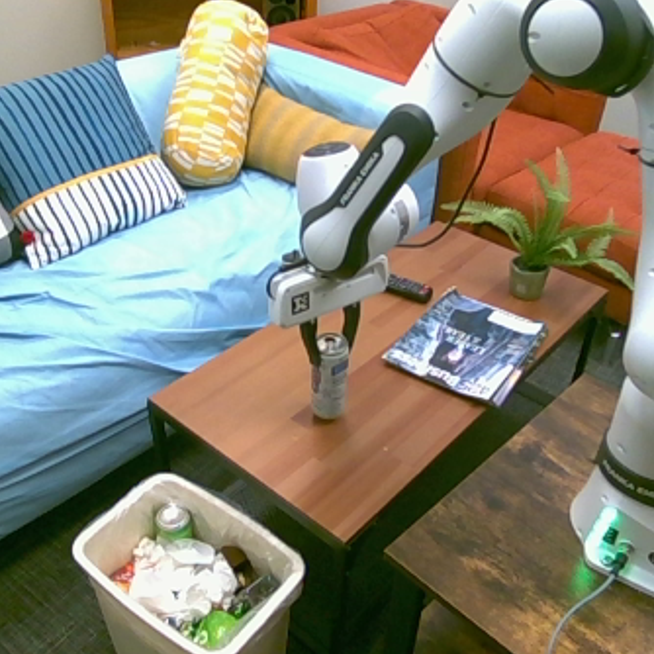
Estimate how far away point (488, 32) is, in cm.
78.1
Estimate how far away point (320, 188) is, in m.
1.042
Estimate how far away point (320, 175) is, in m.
1.033
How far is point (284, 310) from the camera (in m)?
1.117
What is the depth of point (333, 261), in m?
0.958
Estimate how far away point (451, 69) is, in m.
0.823
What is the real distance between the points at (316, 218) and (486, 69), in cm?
26.9
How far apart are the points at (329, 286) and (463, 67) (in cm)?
42.1
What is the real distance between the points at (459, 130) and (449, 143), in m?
0.019
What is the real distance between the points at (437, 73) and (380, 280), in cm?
41.9
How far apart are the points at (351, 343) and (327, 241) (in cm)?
31.8
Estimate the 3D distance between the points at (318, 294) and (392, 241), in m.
0.179
